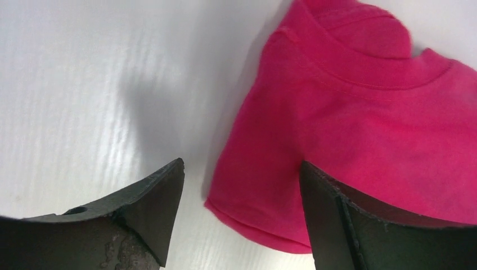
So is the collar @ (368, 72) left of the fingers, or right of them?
right
